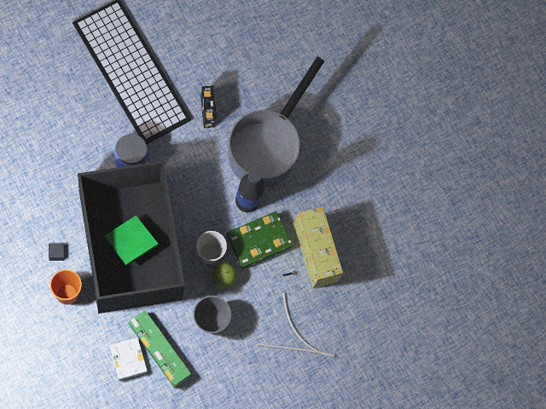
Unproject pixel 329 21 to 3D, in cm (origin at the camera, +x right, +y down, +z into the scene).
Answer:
(14.2, -45.7, 416.7)

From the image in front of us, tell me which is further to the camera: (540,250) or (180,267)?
(540,250)

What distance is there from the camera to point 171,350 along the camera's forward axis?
3.884 m

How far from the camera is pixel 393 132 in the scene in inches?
161.76

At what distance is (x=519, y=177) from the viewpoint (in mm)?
4109

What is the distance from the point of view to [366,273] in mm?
4013

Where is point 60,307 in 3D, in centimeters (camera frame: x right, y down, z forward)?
(-50.1, 24.2, 392.5)

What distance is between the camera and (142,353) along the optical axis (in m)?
3.890

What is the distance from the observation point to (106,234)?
392.3 cm

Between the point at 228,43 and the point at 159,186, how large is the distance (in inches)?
16.03

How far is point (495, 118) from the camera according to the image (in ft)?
13.591

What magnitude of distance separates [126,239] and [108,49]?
49.2 centimetres

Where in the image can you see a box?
(317, 247)

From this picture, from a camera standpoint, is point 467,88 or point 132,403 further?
point 467,88

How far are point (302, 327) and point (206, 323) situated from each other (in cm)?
22.8

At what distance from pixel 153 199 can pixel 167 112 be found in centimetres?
22.0

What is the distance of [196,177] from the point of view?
4034 millimetres
